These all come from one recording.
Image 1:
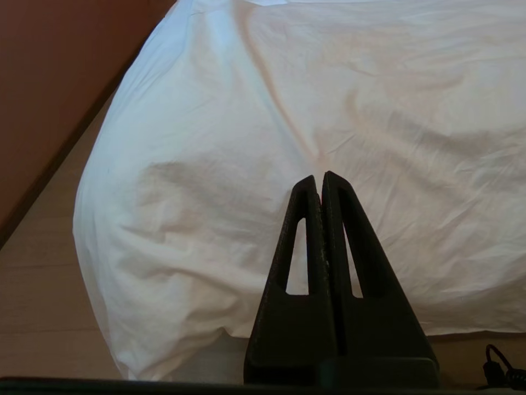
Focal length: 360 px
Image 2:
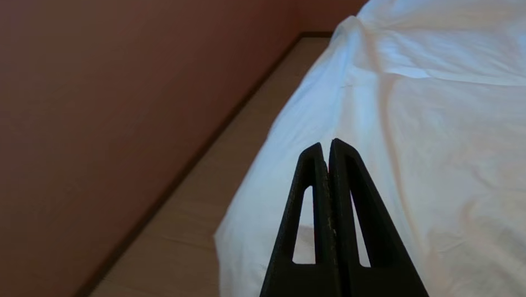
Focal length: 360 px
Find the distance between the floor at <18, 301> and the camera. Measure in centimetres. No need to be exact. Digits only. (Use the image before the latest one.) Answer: 97
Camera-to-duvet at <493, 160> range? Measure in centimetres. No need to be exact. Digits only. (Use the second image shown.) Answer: 45
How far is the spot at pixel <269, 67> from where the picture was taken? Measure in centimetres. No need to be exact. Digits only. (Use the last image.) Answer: 211
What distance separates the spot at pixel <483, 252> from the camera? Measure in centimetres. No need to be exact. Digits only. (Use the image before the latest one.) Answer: 33
